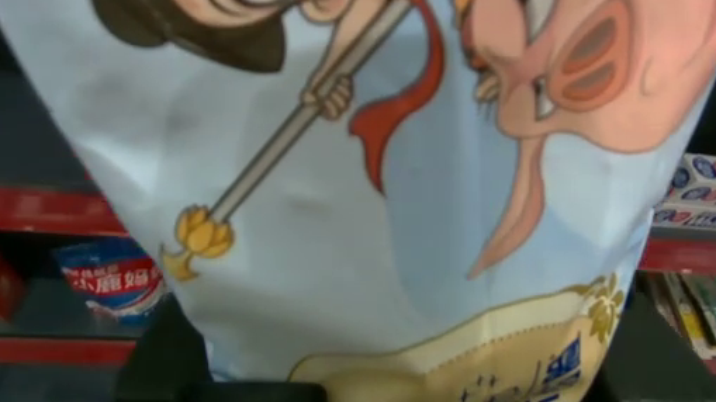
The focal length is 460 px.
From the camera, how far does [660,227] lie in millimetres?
510

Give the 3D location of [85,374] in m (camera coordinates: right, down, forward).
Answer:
(-0.603, 0.383, 1.019)

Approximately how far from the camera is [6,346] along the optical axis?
0.709 m

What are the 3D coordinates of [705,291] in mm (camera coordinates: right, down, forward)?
(728, 190, 985)

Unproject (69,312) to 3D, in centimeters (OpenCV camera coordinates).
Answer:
(-46.2, 17.9, 73.5)

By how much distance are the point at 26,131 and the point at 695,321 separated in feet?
3.750

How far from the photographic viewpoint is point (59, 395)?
0.999 m

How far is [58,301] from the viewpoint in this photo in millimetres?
740

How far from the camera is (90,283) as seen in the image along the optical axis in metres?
0.668

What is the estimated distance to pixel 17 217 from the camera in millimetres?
403

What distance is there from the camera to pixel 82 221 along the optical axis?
41.2 centimetres

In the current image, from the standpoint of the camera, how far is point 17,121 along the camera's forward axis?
43.0 centimetres

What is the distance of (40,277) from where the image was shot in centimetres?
75.1
